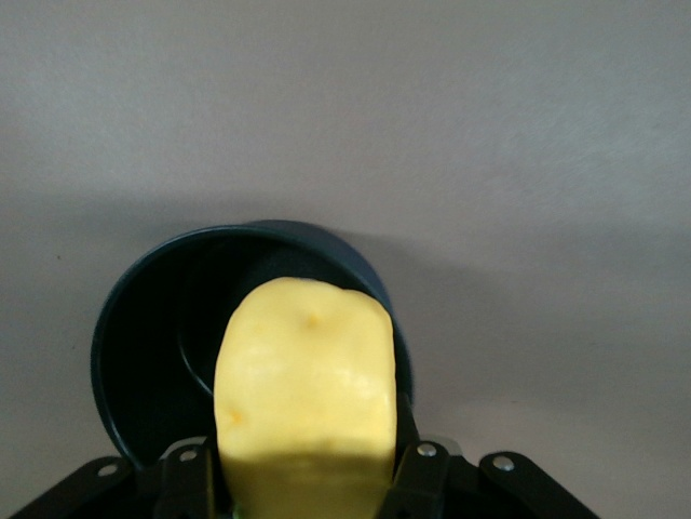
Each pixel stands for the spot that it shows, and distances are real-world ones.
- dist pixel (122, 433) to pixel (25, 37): 261 millimetres
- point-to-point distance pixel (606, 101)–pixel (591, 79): 16 millimetres
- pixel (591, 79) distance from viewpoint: 253 millimetres
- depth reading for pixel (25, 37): 273 millimetres
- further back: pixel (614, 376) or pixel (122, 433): pixel (614, 376)
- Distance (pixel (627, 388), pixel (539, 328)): 77 millimetres
